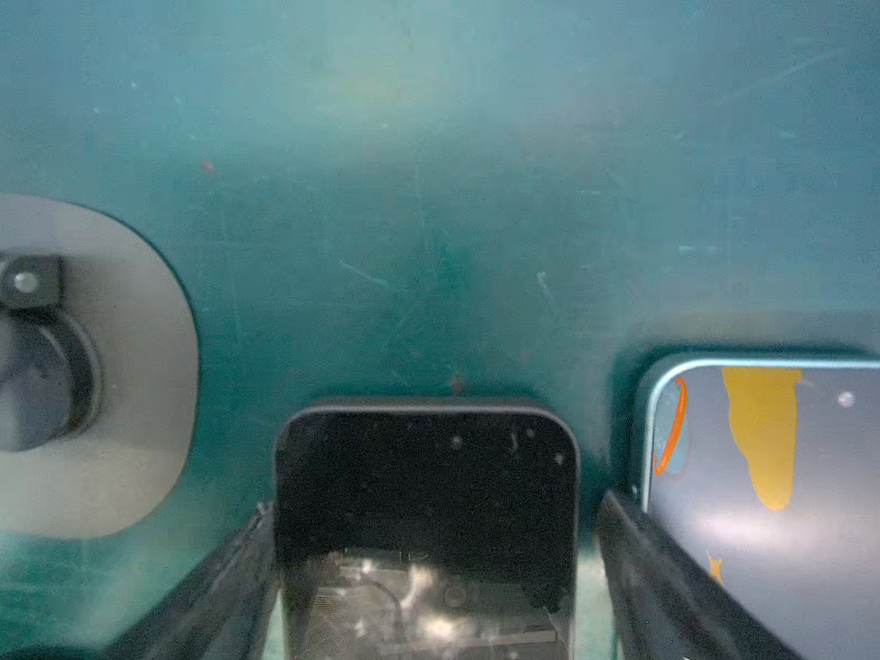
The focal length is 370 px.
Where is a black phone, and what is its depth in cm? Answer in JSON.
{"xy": [427, 493], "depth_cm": 8.6}
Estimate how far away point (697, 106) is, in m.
0.086
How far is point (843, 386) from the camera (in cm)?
8.5
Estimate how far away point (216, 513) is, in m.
0.097
